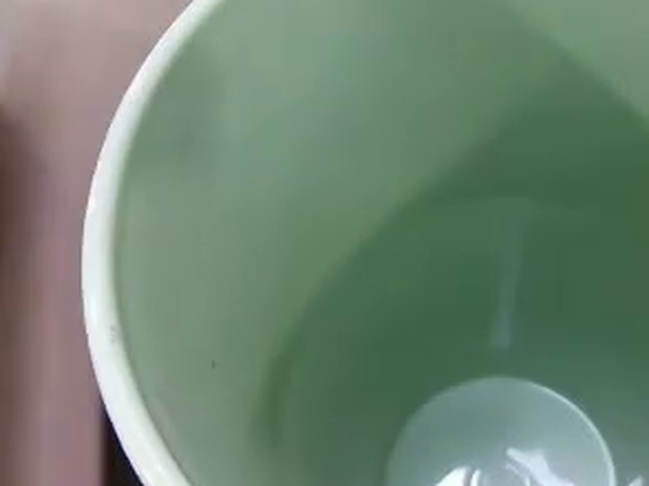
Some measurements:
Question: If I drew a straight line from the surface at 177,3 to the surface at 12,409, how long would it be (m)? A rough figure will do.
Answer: About 0.33 m.

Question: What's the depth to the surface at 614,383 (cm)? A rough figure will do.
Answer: The camera is 16 cm from the surface at 614,383.

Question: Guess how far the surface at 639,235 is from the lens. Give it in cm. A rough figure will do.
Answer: I'd estimate 14 cm.

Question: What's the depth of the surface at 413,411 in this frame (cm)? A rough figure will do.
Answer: Its depth is about 18 cm.

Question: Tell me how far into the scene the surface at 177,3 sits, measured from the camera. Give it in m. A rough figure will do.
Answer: 0.62 m.

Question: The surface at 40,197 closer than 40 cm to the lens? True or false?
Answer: False.

